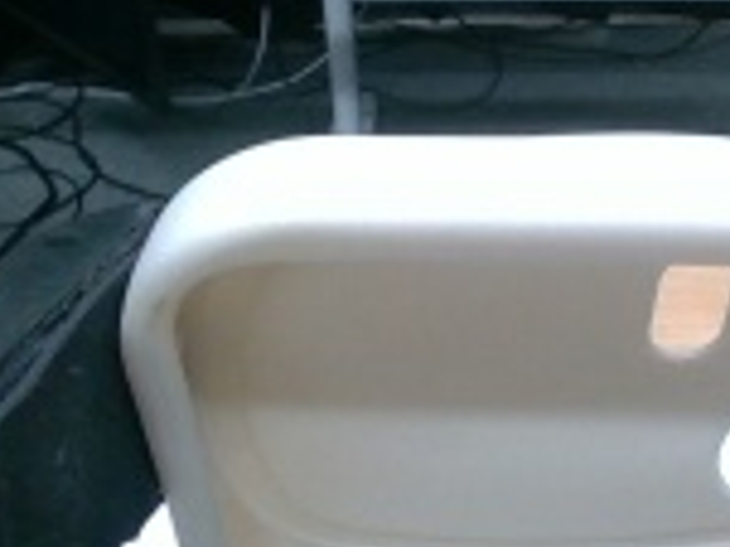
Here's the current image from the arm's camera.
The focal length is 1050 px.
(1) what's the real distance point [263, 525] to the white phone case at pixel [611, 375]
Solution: around 32 mm
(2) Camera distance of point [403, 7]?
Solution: around 2015 mm
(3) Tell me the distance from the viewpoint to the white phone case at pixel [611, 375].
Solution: around 82 mm
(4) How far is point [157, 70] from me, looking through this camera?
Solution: around 1680 mm
